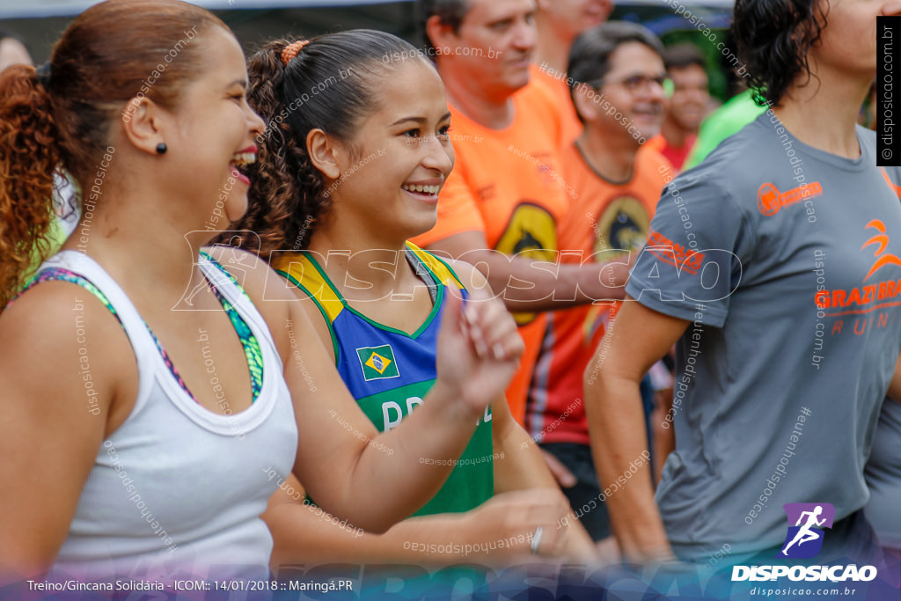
Length of the eyeglasses (longest side)?
0.15 meters
Which of these is closer to the viewer: the white tank top or the woman with dark wavy hair near [382, 289]?
the white tank top
